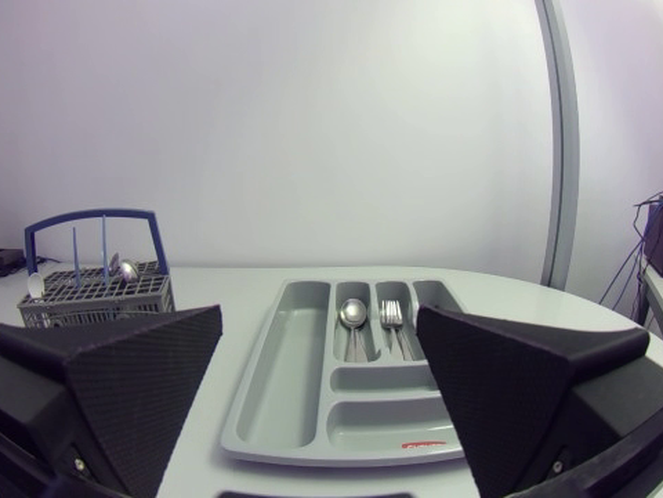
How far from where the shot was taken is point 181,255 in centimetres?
80.3

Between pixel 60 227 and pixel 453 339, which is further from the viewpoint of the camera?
pixel 60 227

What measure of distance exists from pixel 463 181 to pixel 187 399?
840 mm

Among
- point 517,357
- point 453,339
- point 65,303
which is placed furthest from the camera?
point 65,303

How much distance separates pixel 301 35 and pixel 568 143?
0.69 metres

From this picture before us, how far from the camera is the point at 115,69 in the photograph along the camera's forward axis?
2.120ft

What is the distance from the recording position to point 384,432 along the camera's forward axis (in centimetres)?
27.1

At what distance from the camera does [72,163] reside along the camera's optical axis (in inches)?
27.98

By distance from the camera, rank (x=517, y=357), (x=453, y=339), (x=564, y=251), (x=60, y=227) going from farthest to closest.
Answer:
(x=60, y=227) → (x=564, y=251) → (x=453, y=339) → (x=517, y=357)

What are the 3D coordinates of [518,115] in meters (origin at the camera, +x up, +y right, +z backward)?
(0.377, 0.546, -0.734)

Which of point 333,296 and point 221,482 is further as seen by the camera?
point 333,296

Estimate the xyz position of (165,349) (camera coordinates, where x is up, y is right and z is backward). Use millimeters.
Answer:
(-25, -40, -66)

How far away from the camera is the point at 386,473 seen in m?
0.22

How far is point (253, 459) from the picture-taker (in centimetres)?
21.5

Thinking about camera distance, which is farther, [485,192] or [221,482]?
[485,192]

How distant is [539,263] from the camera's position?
85.4 centimetres

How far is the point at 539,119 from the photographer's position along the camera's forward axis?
736mm

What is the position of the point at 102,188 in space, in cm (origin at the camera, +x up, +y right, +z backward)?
(17.0, -67.7, -74.1)

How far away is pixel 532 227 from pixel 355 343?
72.7cm

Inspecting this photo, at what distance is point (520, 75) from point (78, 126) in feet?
4.44

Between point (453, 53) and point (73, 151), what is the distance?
116.4cm

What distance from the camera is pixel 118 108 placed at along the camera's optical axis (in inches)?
26.82

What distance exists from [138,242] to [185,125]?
36.4 cm
